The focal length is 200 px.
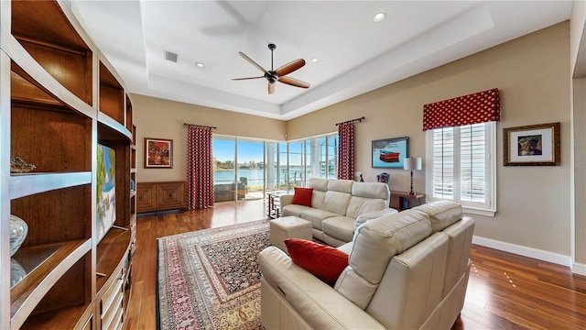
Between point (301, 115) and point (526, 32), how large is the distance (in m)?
5.10

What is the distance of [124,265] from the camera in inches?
60.5

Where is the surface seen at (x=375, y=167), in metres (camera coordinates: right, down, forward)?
(1.93, 0.05, 4.75)

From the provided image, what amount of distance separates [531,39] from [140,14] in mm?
5098

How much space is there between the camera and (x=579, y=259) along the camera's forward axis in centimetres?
234

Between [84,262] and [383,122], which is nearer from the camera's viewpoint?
[84,262]

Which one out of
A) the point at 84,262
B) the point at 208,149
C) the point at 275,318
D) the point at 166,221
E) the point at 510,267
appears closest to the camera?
the point at 84,262

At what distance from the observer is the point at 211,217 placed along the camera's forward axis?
481 centimetres

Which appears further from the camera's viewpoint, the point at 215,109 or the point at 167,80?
the point at 215,109

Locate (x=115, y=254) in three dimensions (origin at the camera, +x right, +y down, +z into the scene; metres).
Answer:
(-1.32, 0.66, 1.51)

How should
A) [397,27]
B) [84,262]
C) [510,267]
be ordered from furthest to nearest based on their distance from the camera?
[397,27]
[510,267]
[84,262]

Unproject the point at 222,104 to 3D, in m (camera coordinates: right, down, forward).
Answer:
(-1.98, -1.70, 5.70)

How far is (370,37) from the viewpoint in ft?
10.6

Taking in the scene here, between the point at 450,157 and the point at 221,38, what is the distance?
4.37 m

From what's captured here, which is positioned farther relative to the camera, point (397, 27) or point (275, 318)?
point (397, 27)

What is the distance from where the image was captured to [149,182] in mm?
5066

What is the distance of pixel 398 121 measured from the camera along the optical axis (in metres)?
4.30

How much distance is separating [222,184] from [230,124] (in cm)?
194

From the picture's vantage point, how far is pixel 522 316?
1.72 meters

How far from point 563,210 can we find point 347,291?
349cm

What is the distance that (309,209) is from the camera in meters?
3.64

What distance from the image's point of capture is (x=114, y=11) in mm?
2355

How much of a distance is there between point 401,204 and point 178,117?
5945 millimetres
